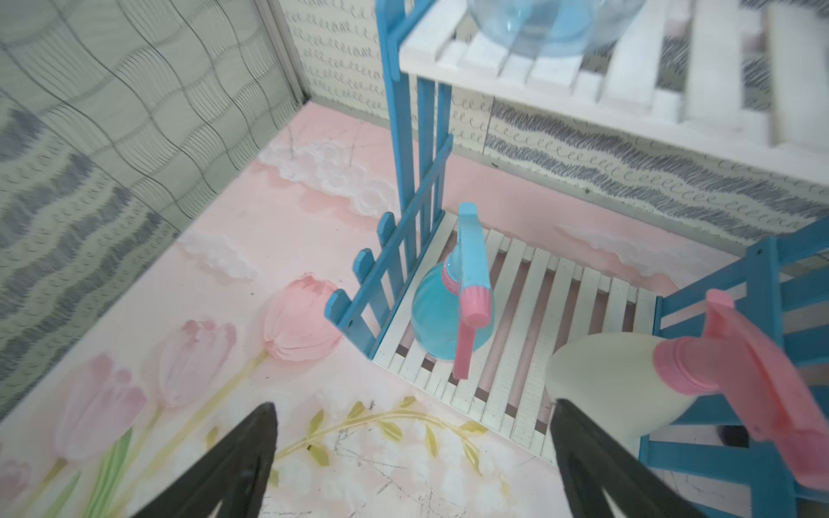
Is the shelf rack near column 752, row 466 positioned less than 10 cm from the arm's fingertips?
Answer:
no
